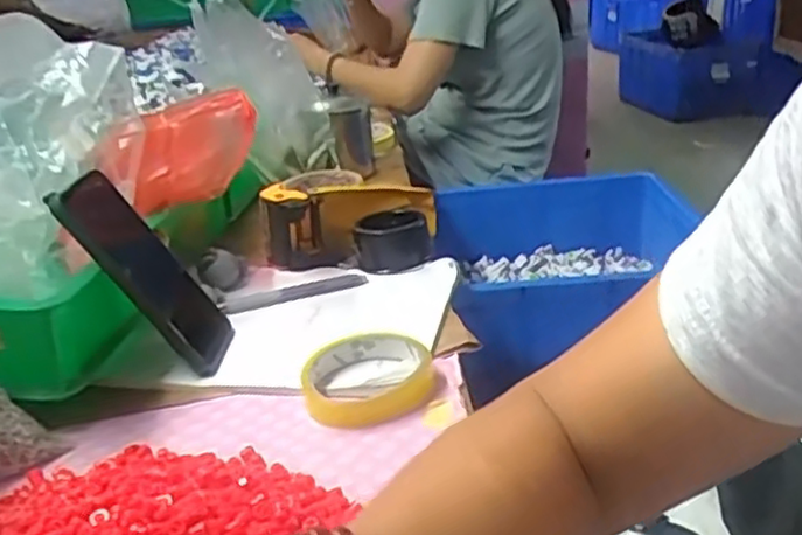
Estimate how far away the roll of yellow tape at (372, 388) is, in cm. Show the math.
Edge pixels: (299, 380), (437, 380)
Actual size ≈ 9.9 cm
Apparent size = 437 − 299 = 138 px
Focal length ≈ 800 px
Depth = focal length × actual size ÷ apparent size = 800 × 9.9 ÷ 138 = 57.4 cm
